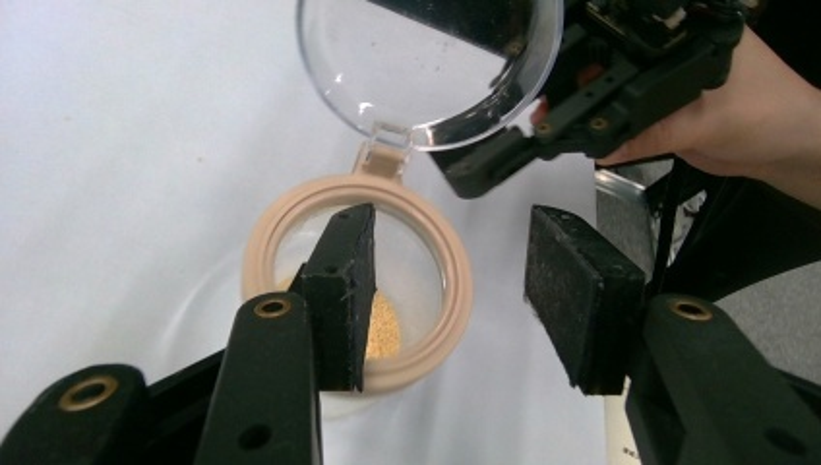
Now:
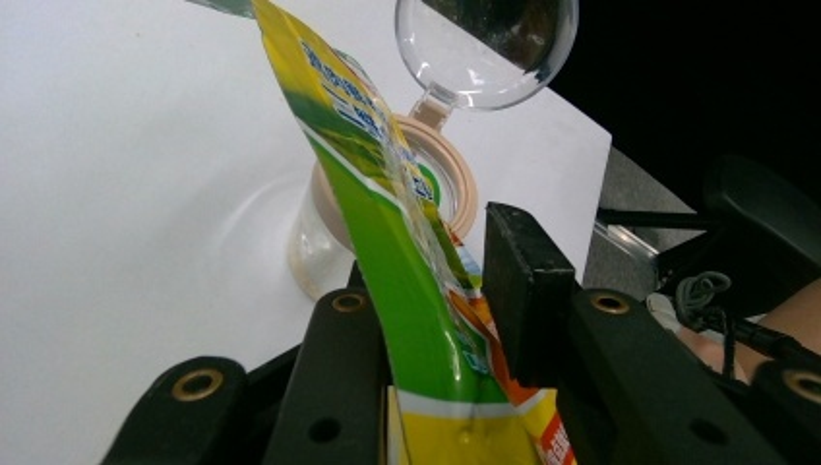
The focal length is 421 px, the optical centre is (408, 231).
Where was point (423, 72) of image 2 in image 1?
[362, 117]
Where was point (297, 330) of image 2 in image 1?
hidden
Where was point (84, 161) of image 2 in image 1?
out of view
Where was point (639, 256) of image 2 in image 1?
[627, 196]
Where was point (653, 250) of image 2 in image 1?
[639, 187]
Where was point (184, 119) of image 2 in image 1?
[78, 219]
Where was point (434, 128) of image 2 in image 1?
[392, 180]
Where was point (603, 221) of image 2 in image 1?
hidden
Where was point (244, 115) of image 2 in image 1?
[156, 192]
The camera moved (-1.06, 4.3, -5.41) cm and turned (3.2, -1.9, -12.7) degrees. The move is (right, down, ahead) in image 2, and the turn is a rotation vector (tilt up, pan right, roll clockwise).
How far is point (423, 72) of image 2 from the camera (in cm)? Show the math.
Same point in image 1: (362, 117)
Lens distortion: small
Corrected for the turn = (362, 117) rotated by (-3.2, 1.9, 12.7) degrees = (400, 136)
Shift in y = 136 - 72 = 64 px
Pixels from centre = 136 - 231 = -95 px
Depth = (focal length * move down - pixels from centre * move ahead) / shift = (421 * 4.3 - (-95) * (-5.41)) / 64 = (1810.3 - 513.95) / 64 = 1296.35 / 64 = 20.3 cm
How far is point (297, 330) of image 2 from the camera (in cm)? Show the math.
Same point in image 1: hidden, so can't triangulate
Depth ≈ 24.0 cm
